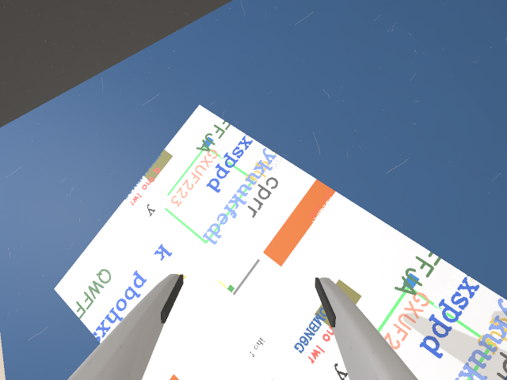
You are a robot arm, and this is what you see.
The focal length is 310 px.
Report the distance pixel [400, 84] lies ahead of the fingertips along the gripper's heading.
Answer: 0.132 m.
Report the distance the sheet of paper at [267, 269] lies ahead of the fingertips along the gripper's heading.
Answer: 0.090 m.
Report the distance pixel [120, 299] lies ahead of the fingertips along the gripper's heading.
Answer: 0.105 m.
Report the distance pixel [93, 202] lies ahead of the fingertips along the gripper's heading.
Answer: 0.151 m.
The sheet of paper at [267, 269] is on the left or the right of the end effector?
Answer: Right.
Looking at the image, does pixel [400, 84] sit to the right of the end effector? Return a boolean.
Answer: True
